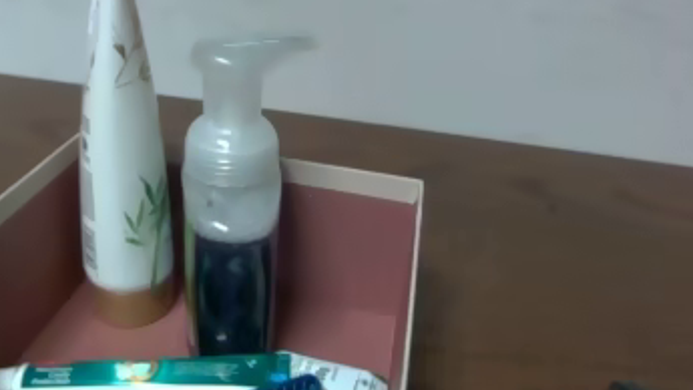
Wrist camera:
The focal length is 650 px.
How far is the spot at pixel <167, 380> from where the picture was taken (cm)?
Approx. 27.0 cm.
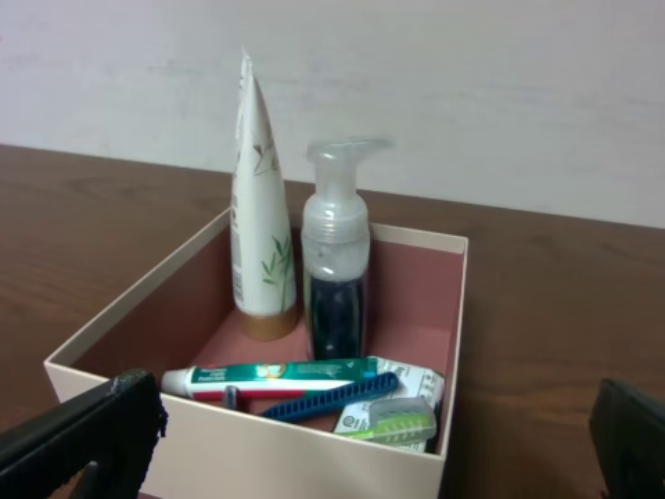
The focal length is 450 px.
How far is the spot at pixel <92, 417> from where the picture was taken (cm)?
Approx. 7.9 cm.
